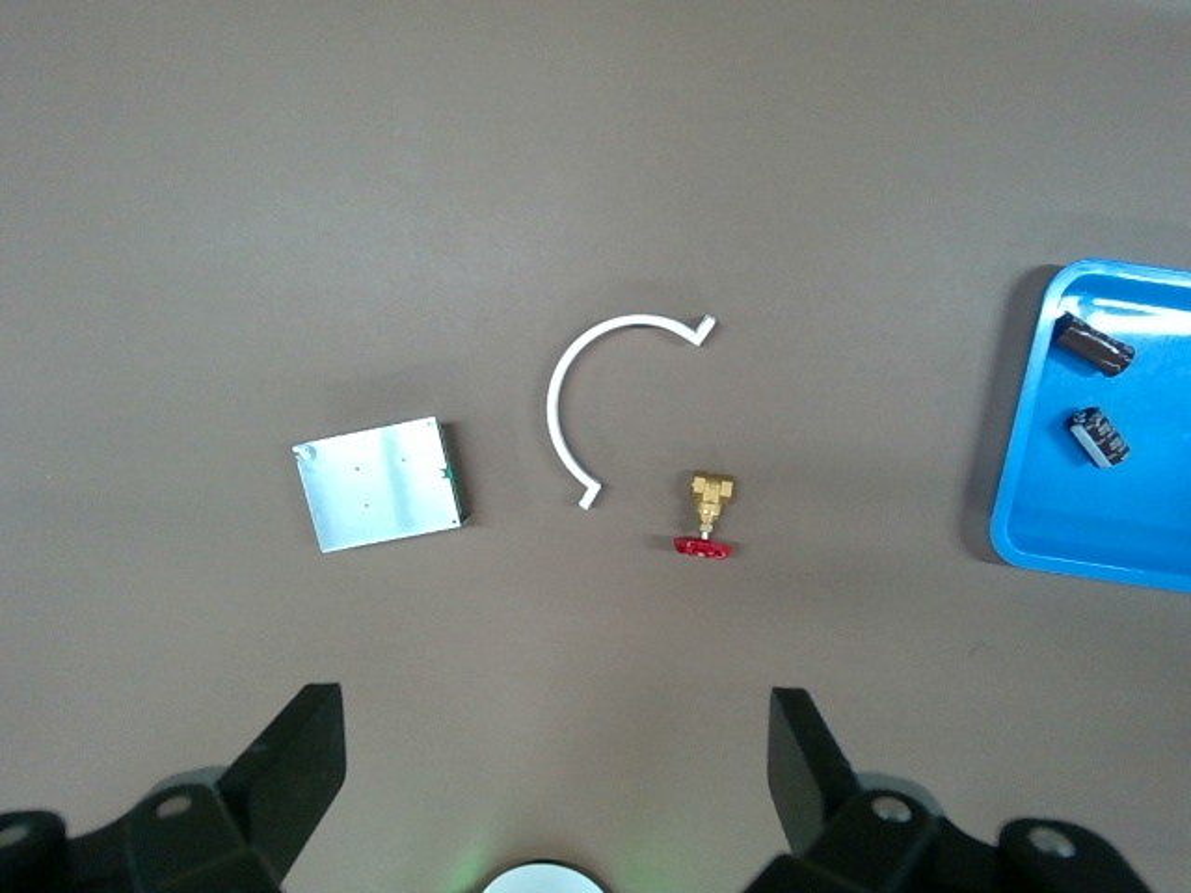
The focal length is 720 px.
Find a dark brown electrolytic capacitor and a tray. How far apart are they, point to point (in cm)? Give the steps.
Dark brown electrolytic capacitor: pixel (1110, 354), depth ≈ 59.3 cm
Tray: pixel (1069, 516), depth ≈ 64.1 cm
Offset across the image ≈ 13.9 cm
Depth offset = 64.1 − 59.3 = 4.8 cm
Total distance = √(offset across the image² + depth offset²) = √(13.9² + 4.8²) = 14.7 cm
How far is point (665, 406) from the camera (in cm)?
64.4
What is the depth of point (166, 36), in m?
0.615
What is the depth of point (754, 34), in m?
0.595
